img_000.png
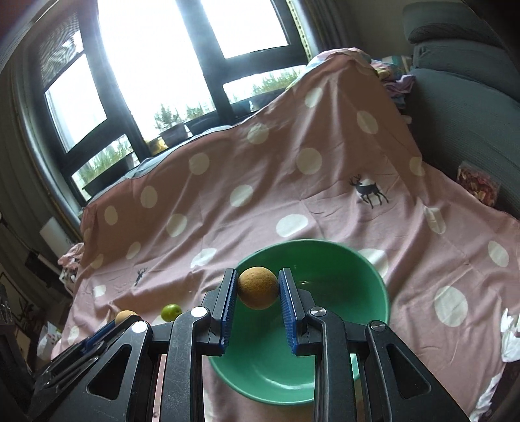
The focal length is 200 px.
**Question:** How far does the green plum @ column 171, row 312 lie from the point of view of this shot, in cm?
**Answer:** The range from the camera to the green plum @ column 171, row 312 is 30.1 cm.

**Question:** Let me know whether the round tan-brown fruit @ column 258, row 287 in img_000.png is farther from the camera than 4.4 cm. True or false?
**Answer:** true

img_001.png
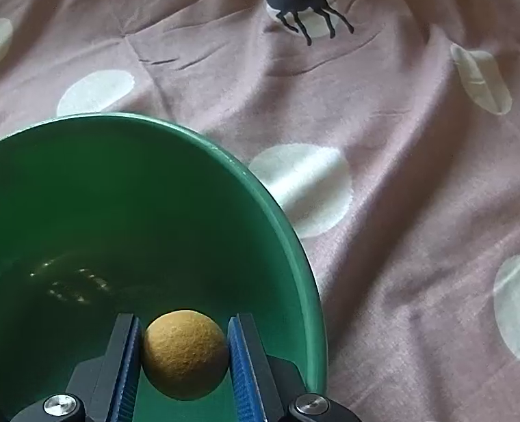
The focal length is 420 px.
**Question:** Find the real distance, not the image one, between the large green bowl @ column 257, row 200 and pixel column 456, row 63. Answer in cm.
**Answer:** Between the large green bowl @ column 257, row 200 and pixel column 456, row 63, the distance is 24.0 cm.

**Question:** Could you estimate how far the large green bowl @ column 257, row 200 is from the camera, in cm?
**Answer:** The scene depth at the large green bowl @ column 257, row 200 is 14.0 cm.

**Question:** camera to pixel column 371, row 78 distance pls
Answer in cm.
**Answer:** Pixel column 371, row 78 has a depth from the camera of 30.9 cm.

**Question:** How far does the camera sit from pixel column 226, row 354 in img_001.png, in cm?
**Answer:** The image puts pixel column 226, row 354 in img_001.png at a depth of 11.0 cm.

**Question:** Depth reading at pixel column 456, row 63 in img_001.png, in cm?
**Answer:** The scene depth at pixel column 456, row 63 in img_001.png is 28.7 cm.

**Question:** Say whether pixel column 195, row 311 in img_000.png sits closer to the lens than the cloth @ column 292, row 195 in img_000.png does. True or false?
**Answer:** true

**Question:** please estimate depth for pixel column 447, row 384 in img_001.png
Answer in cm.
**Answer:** Measured from the camera, pixel column 447, row 384 in img_001.png is 17.3 cm away.

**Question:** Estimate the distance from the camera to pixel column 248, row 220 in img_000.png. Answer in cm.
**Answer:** Measured from the camera, pixel column 248, row 220 in img_000.png is 47.5 cm away.

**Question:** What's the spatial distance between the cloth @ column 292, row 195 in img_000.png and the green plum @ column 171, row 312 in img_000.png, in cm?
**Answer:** Straight-line distance, the cloth @ column 292, row 195 in img_000.png to the green plum @ column 171, row 312 in img_000.png: 37.4 cm.

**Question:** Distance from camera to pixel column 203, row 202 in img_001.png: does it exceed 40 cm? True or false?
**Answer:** false

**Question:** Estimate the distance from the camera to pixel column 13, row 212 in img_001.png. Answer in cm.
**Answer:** The depth of pixel column 13, row 212 in img_001.png is 18.4 cm.

